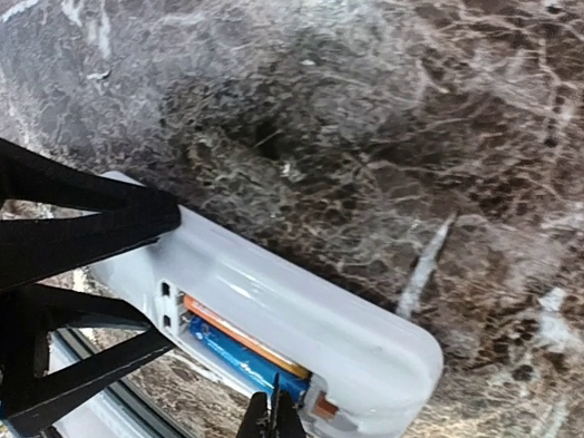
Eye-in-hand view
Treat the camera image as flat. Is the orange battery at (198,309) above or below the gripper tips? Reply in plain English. The orange battery at (198,309) appears above the gripper tips in the camera image.
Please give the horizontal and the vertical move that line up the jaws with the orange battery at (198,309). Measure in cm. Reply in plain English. The offset is 2.1 centimetres to the left and 1.7 centimetres up.
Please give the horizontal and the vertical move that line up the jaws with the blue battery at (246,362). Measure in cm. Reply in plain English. Move the gripper 0.7 centimetres to the left and 0.6 centimetres up.
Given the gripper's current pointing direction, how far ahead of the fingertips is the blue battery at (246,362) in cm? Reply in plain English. That'd be 1.1 centimetres.
